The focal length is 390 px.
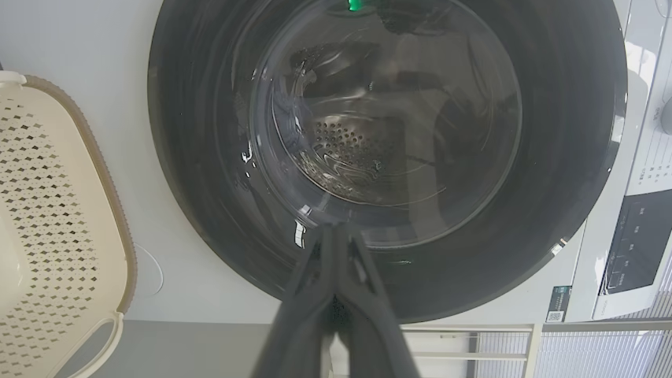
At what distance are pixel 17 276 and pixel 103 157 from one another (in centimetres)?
18.3

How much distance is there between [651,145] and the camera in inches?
15.00

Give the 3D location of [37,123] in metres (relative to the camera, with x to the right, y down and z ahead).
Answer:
(-0.329, -0.072, 0.420)

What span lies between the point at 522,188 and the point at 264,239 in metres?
0.30

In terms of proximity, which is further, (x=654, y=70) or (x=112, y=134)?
(x=112, y=134)

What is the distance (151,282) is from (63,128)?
24.8cm

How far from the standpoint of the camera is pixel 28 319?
0.45m

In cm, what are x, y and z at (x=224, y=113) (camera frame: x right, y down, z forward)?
(-12.2, -8.4, 42.6)

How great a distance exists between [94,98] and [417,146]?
1.284ft

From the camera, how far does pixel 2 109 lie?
404 millimetres

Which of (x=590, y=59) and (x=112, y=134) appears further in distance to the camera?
(x=112, y=134)

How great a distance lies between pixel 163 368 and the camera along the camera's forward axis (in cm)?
78.4

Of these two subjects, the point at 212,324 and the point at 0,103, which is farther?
the point at 212,324

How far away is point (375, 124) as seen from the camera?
18.28 inches

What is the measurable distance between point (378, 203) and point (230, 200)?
18.5 centimetres

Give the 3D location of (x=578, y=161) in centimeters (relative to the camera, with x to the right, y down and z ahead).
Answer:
(24.0, -2.7, 36.7)

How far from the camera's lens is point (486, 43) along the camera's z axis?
38.2cm

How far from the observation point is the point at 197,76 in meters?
0.40

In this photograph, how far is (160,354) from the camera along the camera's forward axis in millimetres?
783

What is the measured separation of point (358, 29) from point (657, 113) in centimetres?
31.8

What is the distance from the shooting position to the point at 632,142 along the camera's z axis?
379mm
